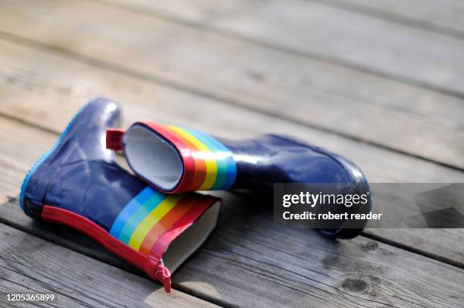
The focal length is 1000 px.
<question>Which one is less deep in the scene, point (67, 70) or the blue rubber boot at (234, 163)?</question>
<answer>the blue rubber boot at (234, 163)</answer>
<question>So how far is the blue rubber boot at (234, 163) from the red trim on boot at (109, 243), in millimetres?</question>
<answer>132 millimeters</answer>
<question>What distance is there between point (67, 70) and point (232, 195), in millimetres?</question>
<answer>293 millimeters</answer>
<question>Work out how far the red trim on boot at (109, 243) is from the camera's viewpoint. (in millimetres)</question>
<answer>849 millimeters</answer>
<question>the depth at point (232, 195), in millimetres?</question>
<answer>952 millimeters</answer>
